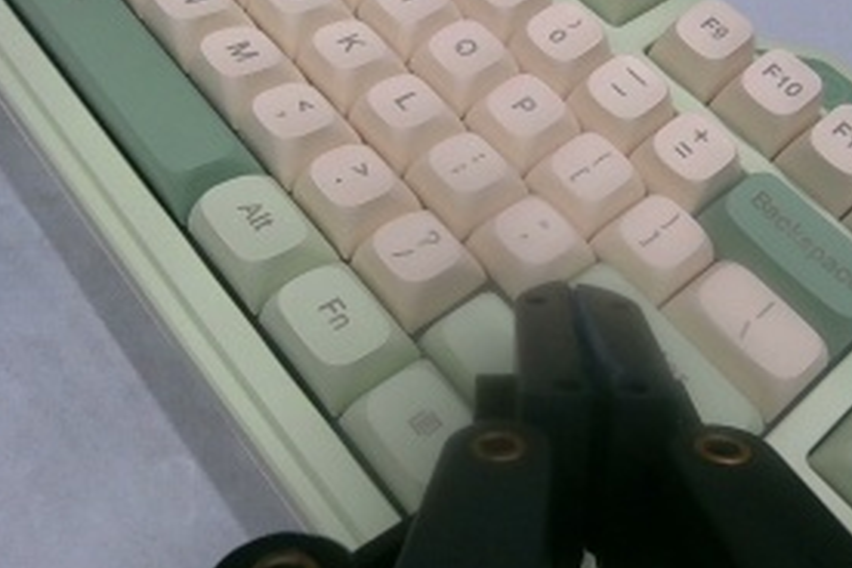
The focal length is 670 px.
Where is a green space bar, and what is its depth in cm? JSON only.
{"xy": [177, 140], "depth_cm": 12.0}
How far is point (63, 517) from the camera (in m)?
0.11
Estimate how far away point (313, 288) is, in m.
0.11
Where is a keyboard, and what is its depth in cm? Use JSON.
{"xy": [362, 140], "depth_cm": 13.2}
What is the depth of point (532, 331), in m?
0.09
